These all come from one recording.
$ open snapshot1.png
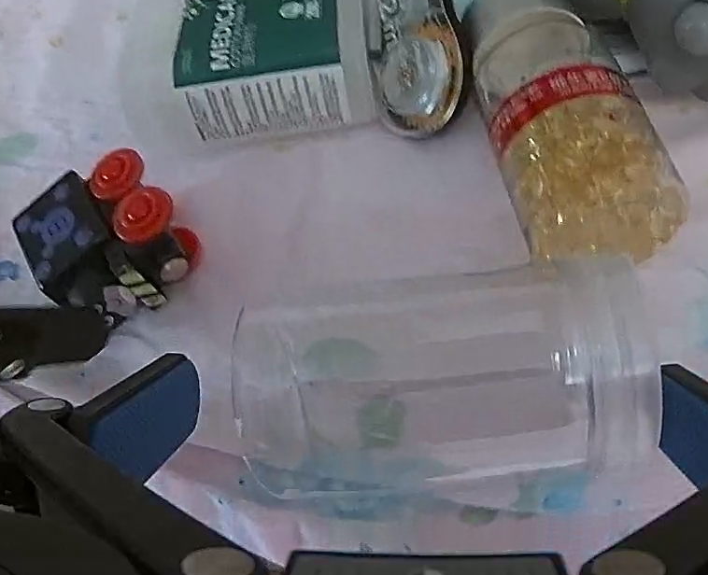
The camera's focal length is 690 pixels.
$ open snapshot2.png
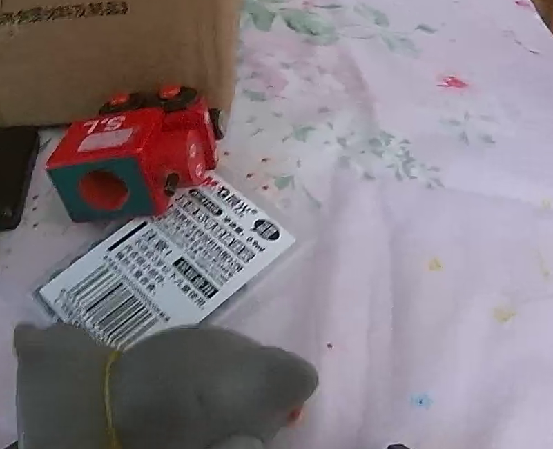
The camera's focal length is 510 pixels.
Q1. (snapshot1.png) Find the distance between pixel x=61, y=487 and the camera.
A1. 7.4 cm.

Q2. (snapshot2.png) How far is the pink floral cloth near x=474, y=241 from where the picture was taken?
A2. I'd say 20.1 cm.

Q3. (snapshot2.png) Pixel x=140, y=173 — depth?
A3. The camera is 15.8 cm from pixel x=140, y=173.

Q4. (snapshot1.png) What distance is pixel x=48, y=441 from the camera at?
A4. Estimated at 8.3 cm.

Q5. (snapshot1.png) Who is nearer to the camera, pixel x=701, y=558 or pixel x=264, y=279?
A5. Pixel x=701, y=558, I think.

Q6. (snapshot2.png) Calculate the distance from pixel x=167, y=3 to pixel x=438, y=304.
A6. Straight line: 14.2 cm.

